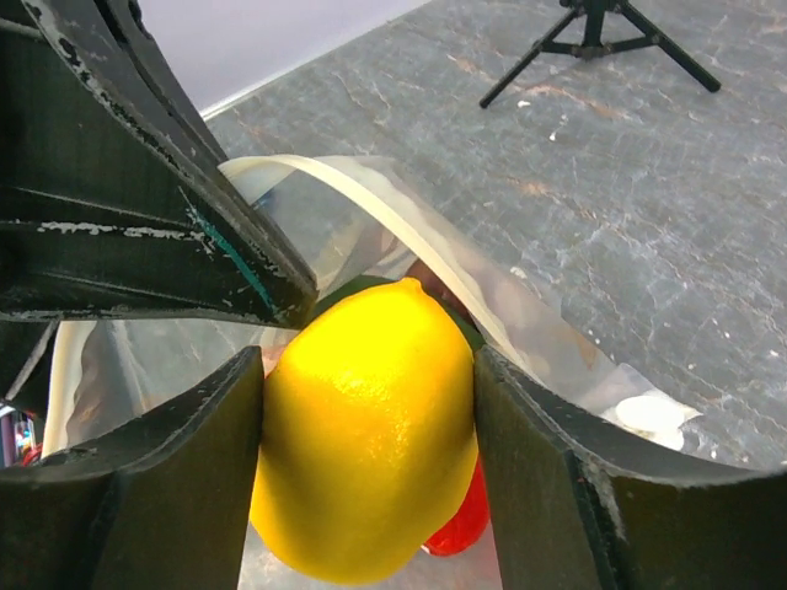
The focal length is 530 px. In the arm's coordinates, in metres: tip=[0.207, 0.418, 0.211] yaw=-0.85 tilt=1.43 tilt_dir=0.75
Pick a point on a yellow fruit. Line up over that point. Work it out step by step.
Yellow fruit: pixel (368, 451)
Where the gripper would land: (369, 356)
Offset right in the picture ≈ 0.003 m
Offset up in the picture ≈ -0.030 m
Picture right, in the arm's axes = (cos(yaw), sin(yaw)) = (cos(-0.85), sin(-0.85)) = (0.660, -0.751)
Picture up, in the arm's axes = (-sin(yaw), cos(yaw)) = (0.751, 0.660)
Move = offset right × picture right + offset up × picture up = 0.003 × (0.660, -0.751) + (-0.030) × (0.751, 0.660) = (-0.021, -0.022) m
New position = tip + move = (0.207, 0.418) + (-0.021, -0.022) = (0.186, 0.396) m
Length of the move = √((-0.021)² + (-0.022)²) = 0.030 m
Already lined up (within 0.02 m)? 0.030 ≥ 0.02, so no
